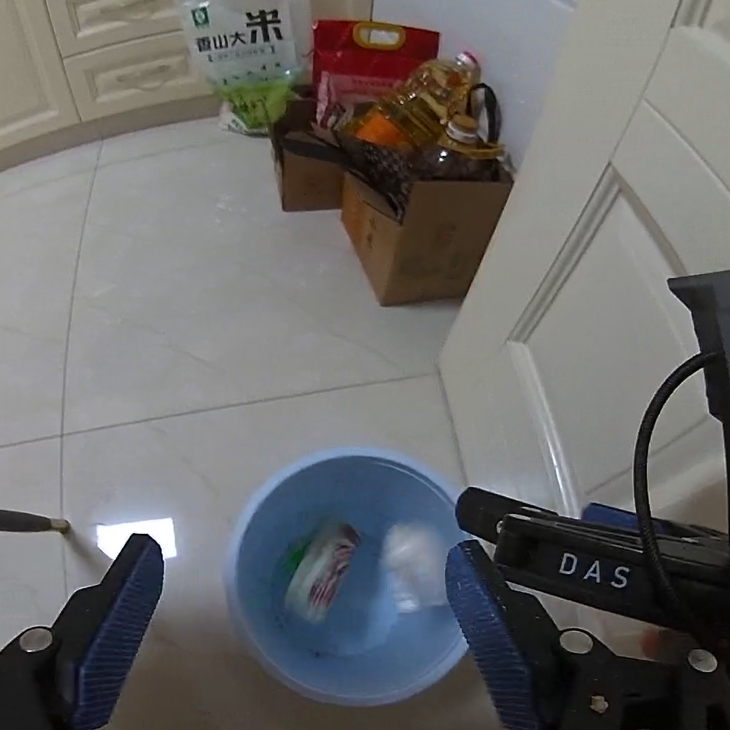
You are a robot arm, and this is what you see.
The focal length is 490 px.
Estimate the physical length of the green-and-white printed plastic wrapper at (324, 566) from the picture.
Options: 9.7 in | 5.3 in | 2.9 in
5.3 in
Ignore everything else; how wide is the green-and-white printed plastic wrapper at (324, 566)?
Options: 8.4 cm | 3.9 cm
8.4 cm
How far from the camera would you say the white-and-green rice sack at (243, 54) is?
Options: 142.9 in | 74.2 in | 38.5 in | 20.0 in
38.5 in
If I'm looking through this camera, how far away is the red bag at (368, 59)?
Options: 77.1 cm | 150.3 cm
77.1 cm
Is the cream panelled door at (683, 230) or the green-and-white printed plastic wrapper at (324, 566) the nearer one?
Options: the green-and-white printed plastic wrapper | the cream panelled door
the cream panelled door
